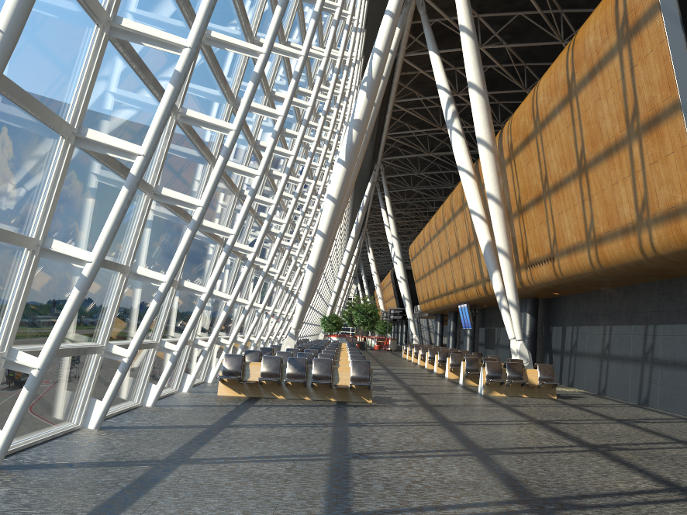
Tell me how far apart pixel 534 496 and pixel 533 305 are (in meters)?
19.6

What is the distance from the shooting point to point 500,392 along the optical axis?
684 inches

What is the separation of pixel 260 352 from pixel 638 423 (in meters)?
9.07

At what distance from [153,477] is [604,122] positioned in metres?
11.3

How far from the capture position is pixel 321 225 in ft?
71.0

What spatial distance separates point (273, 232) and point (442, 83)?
384 inches

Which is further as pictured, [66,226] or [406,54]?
[406,54]

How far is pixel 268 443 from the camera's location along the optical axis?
8564 millimetres

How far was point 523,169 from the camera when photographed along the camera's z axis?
19747 millimetres

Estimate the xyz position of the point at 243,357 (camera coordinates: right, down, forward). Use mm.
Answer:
(-2163, 2181, 14714)

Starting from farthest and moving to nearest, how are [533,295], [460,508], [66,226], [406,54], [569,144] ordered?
[406,54]
[533,295]
[569,144]
[66,226]
[460,508]

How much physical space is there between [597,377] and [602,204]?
705 centimetres

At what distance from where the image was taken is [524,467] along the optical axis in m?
7.76

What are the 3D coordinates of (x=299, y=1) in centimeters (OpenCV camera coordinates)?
(-96, -557, 1560)

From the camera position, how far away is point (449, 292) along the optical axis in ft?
119

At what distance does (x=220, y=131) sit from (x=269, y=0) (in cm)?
466

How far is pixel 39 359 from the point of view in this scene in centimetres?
644

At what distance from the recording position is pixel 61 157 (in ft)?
21.9

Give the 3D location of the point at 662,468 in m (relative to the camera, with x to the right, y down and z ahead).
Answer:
(3.89, 2.56, 8.12)

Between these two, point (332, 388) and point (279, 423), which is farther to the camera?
point (332, 388)

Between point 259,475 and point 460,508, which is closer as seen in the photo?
point 460,508

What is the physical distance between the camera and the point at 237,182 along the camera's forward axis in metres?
14.8

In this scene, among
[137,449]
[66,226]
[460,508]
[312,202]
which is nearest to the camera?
[460,508]
